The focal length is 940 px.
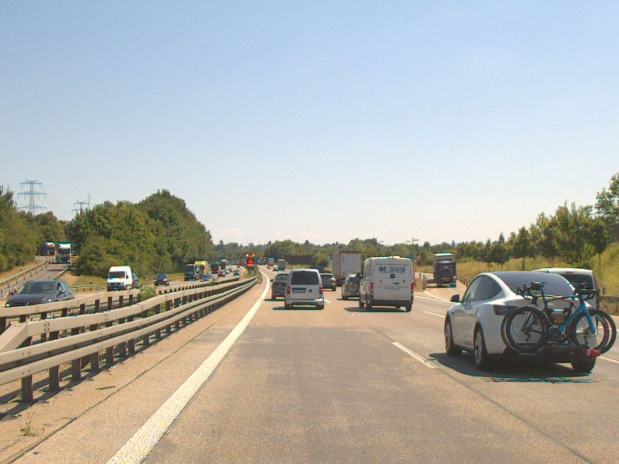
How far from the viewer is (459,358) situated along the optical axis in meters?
17.2

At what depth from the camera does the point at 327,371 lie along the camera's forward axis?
14787 mm

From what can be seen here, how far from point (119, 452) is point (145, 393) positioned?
4.26m

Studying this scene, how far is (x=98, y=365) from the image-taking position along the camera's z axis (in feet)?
49.6

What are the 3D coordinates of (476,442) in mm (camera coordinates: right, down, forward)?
(1529, 1835, 8539)

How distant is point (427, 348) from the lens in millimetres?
19348

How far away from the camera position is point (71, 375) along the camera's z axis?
47.5 ft

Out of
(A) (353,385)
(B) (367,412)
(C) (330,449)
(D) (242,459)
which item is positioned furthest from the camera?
(A) (353,385)

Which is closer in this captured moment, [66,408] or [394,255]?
[66,408]

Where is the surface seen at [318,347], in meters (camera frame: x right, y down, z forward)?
(0.19, 2.27, 19.23)

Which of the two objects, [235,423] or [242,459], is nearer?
[242,459]

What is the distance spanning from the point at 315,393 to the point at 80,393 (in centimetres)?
309

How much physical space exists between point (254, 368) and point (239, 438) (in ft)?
21.6

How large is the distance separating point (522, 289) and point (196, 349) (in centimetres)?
757

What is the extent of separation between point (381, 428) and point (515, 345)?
17.6 feet

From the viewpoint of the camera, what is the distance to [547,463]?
7.60 meters

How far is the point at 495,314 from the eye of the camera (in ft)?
48.4

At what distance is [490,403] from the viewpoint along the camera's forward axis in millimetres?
11159

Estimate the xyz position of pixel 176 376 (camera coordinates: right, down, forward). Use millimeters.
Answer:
(-2024, 2087, 14198)

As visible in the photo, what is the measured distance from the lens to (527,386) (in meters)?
12.9

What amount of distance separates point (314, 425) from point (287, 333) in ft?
47.9

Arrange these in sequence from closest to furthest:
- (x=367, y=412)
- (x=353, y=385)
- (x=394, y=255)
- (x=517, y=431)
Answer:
(x=517, y=431)
(x=367, y=412)
(x=353, y=385)
(x=394, y=255)

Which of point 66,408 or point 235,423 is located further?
point 66,408
